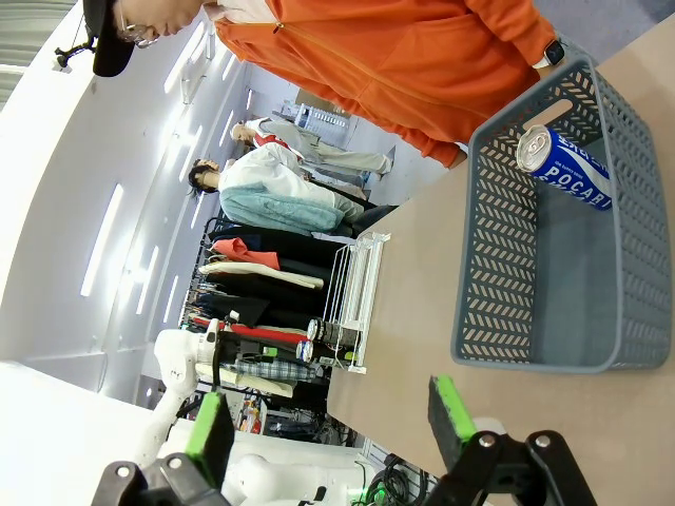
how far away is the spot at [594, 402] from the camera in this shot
37.4 cm
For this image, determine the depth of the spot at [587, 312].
43.4 cm
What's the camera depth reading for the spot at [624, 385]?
33.3 cm
